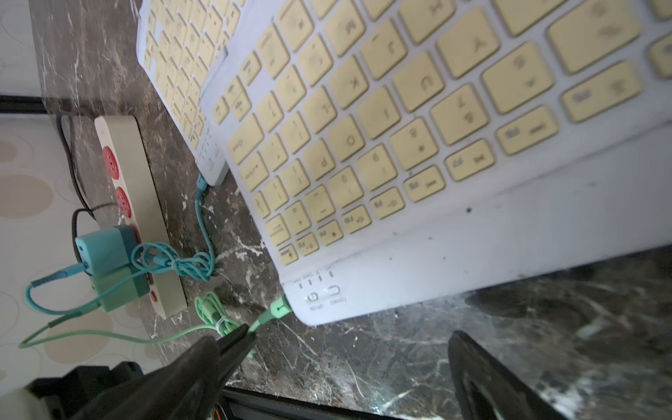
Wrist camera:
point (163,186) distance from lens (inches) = 11.0
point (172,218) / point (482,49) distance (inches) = 13.1
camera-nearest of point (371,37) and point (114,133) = point (371,37)
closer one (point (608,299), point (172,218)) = point (608,299)
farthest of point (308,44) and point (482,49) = point (308,44)
